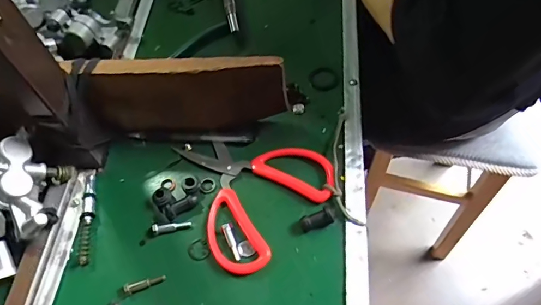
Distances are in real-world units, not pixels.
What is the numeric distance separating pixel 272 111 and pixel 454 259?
857 mm

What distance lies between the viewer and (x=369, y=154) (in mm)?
831

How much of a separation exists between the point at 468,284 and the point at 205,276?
2.960 ft

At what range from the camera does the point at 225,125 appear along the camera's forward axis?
1.463 feet

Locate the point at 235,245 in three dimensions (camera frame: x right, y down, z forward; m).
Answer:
(-0.031, 0.083, 0.381)

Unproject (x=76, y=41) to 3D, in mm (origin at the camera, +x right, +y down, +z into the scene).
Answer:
(-227, -130, 497)

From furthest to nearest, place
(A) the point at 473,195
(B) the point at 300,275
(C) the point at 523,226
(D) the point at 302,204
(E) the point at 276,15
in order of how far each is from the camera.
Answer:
(C) the point at 523,226 > (A) the point at 473,195 > (E) the point at 276,15 > (D) the point at 302,204 > (B) the point at 300,275

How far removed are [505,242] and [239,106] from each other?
95.7 cm

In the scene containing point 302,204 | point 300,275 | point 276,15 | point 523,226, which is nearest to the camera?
point 300,275

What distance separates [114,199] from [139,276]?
0.085 meters

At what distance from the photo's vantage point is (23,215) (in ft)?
1.243

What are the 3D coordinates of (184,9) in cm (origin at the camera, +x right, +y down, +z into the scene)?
(-11.4, -18.8, 56.0)

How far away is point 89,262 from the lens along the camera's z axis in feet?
1.266

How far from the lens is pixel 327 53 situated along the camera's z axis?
1.628 ft

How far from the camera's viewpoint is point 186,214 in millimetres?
406

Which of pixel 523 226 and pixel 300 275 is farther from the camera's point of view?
pixel 523 226

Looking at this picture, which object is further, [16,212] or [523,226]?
[523,226]

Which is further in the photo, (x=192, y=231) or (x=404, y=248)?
(x=404, y=248)

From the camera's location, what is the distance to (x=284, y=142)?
0.450 metres

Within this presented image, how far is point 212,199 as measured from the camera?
40.7 cm

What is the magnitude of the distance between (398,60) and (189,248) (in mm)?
265

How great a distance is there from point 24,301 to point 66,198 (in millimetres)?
99

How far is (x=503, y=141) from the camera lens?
63.7 centimetres
